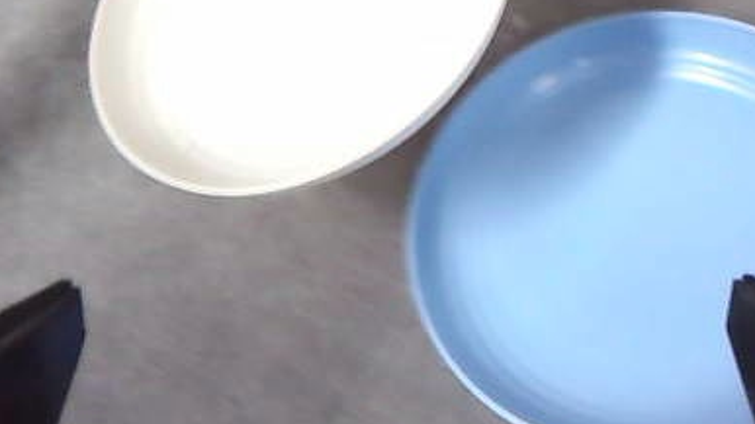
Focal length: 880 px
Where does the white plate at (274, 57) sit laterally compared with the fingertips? left by 2.3 in
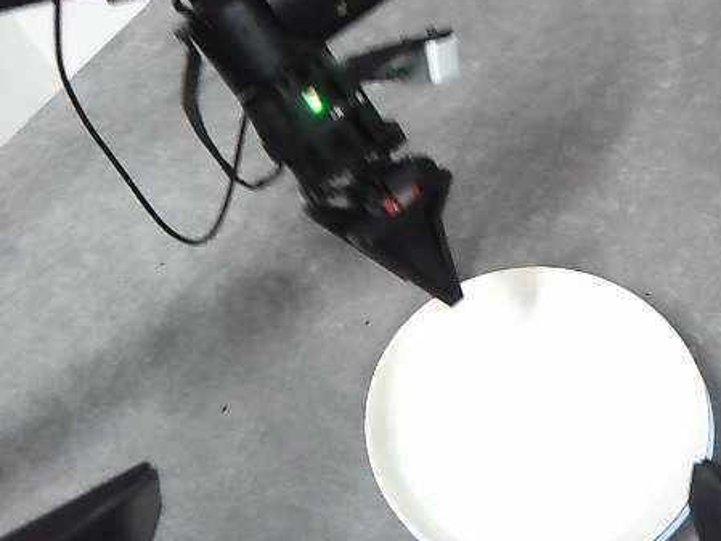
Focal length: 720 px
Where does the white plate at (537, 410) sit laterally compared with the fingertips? right by 2.8 in
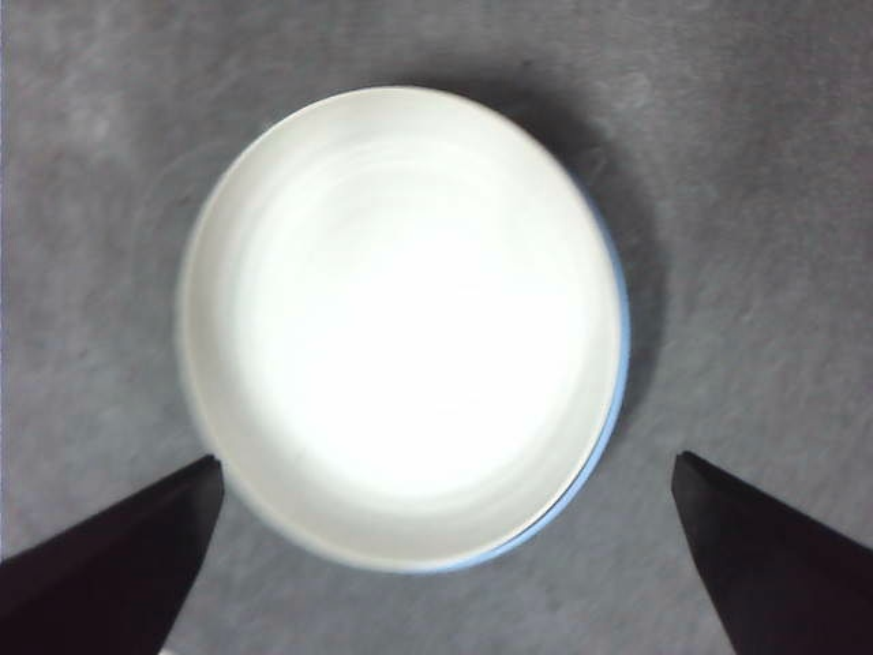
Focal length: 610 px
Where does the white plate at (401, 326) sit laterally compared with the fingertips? left by 0.9 in
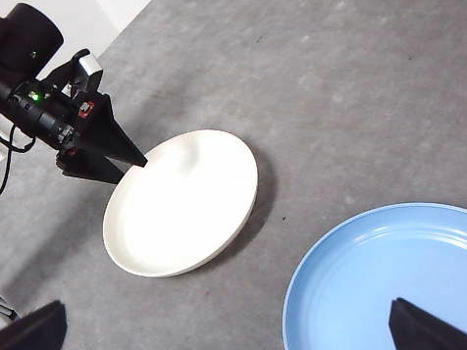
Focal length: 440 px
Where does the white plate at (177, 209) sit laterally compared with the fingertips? left by 2.4 in
